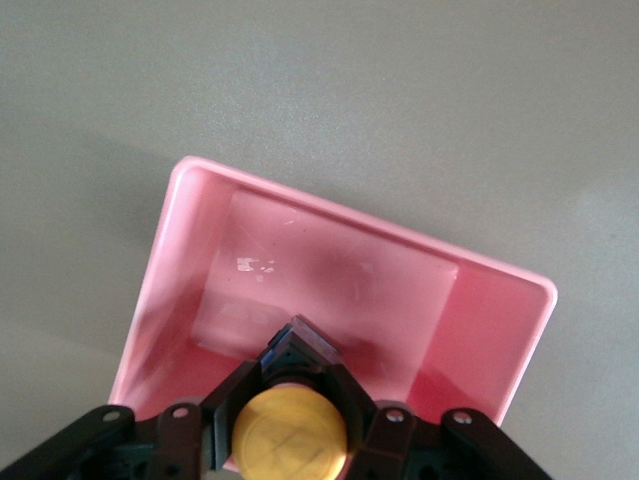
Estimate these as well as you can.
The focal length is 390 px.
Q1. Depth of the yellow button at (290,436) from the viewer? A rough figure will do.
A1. It's roughly 0.12 m from the lens.

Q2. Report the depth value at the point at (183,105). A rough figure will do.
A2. Maybe 0.19 m.

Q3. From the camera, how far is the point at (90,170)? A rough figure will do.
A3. About 0.20 m from the camera.

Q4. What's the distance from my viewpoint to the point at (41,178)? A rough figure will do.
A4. Roughly 0.20 m.

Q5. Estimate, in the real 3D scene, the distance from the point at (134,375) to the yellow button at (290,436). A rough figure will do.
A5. approx 0.07 m

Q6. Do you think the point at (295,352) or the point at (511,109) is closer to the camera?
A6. The point at (295,352), by the look of it.

